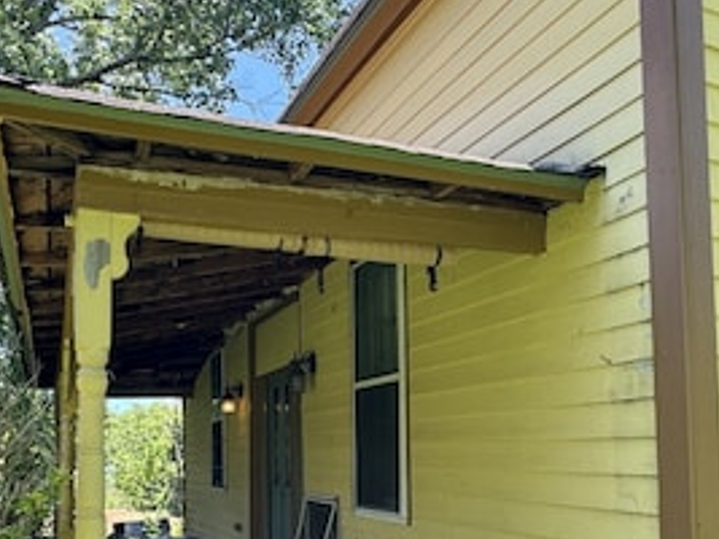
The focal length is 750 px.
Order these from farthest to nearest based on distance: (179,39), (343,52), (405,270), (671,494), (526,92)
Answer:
(179,39)
(343,52)
(405,270)
(526,92)
(671,494)

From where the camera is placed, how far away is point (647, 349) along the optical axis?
2.92 metres

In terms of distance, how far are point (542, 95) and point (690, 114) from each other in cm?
99

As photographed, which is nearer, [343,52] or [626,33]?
[626,33]

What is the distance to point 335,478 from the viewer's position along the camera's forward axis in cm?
574

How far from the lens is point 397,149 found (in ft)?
9.84

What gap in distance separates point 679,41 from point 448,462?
7.75ft

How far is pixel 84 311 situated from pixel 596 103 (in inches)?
91.0

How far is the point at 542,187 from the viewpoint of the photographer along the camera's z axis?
10.8 ft

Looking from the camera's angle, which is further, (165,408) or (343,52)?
(165,408)

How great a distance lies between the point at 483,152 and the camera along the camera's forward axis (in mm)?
4412

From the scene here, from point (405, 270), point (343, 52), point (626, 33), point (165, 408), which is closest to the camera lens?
point (626, 33)

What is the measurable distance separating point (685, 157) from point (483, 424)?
1646 millimetres

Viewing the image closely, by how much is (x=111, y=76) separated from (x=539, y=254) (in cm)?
1099

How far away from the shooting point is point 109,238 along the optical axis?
2.81 meters

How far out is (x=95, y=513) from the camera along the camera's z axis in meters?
2.54

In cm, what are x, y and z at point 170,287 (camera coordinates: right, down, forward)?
(-138, 17, 551)

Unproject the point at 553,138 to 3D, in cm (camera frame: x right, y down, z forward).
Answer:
(90, -57, 374)

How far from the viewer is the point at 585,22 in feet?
12.0

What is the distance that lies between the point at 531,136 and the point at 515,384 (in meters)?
1.22

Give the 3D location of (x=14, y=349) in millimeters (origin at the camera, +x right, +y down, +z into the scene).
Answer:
(-4288, 1028, 9139)

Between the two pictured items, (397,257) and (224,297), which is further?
(224,297)

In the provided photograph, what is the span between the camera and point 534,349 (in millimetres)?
3604
